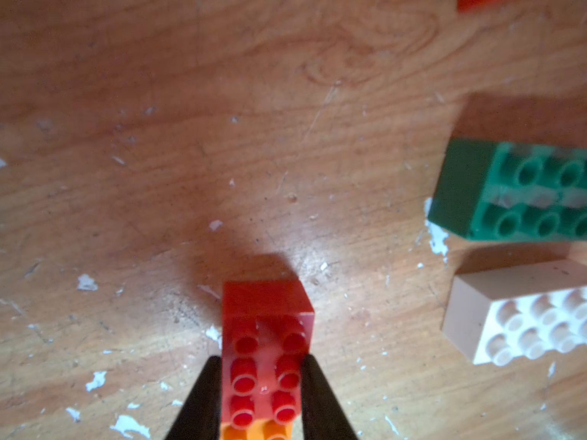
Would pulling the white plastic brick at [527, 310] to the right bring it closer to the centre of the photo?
no
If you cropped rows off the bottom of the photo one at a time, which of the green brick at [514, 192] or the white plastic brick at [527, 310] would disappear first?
the white plastic brick
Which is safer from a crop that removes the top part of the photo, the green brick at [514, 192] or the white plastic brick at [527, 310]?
the white plastic brick
